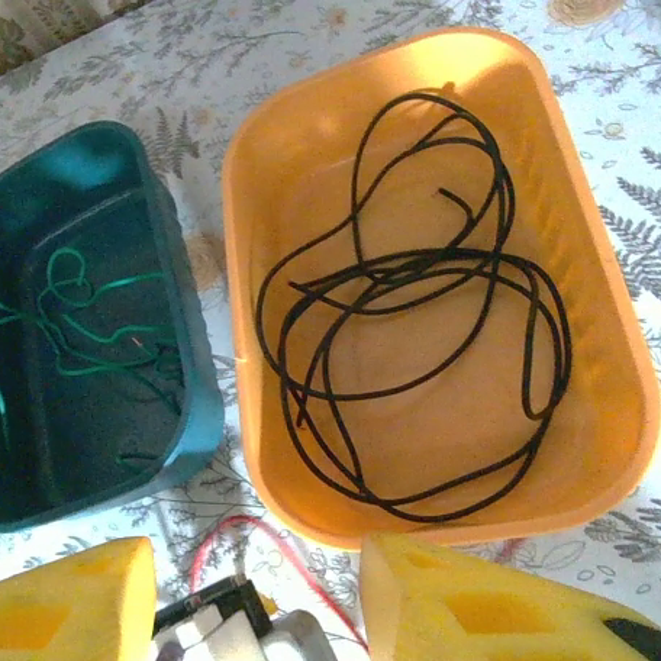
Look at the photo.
I need the approach-axis distance from the fingertips to the teal bin at (196, 363). 18.7 cm
aligned with the teal bin at (196, 363) within 3 cm? Reply YES or NO. NO
